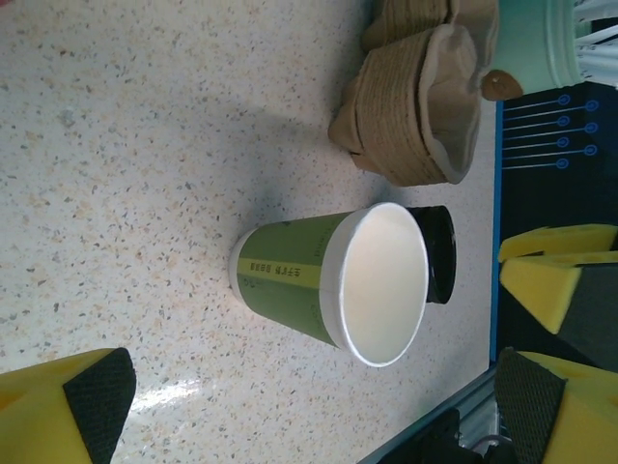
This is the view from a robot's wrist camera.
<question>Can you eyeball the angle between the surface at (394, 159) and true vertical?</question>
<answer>1 degree.</answer>
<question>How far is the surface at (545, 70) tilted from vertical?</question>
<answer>3 degrees.</answer>
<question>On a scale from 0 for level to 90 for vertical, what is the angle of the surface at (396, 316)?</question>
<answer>71 degrees.</answer>
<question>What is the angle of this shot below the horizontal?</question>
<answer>44 degrees.</answer>
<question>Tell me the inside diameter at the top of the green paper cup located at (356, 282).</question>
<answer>81 mm.</answer>
